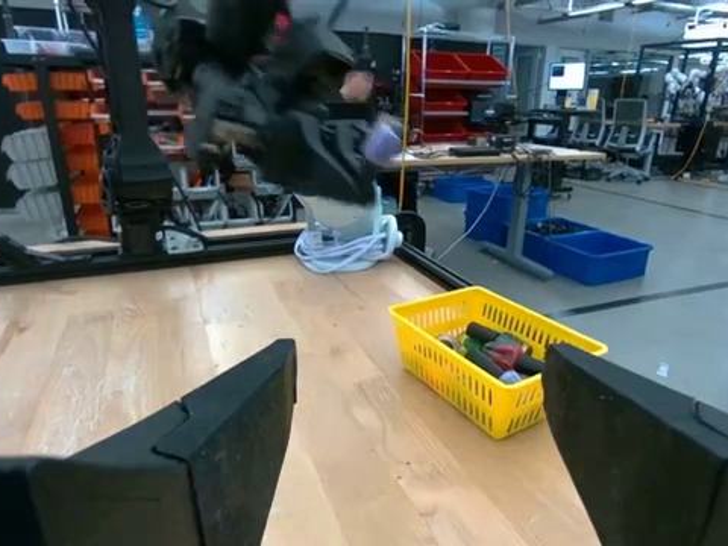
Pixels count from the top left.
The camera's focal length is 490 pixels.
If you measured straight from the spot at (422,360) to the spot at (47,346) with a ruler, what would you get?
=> 36.6 cm.
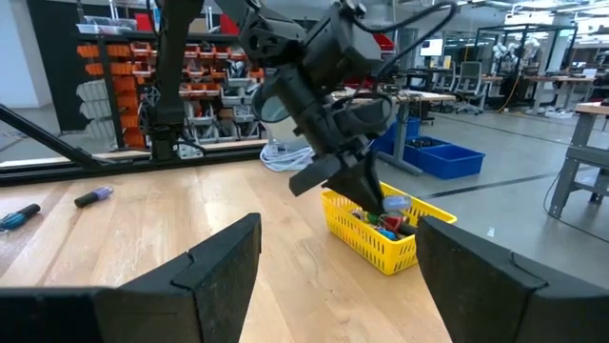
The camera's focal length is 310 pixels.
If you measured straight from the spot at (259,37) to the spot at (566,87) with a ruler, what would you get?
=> 630.0 cm.
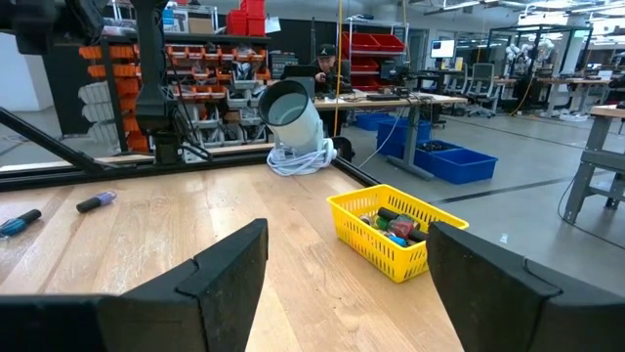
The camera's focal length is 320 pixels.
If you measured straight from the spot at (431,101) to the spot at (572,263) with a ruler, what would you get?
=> 150.5 cm.
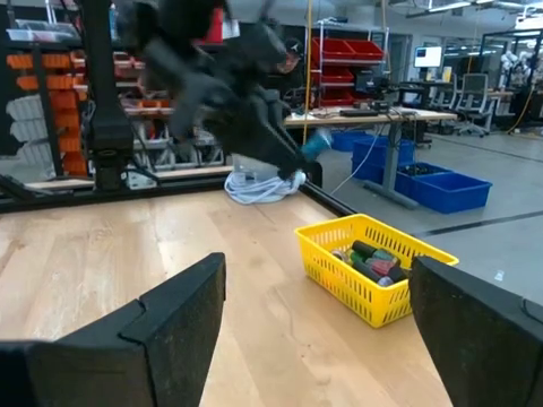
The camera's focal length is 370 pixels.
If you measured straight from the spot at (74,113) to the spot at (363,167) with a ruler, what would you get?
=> 237.1 cm.
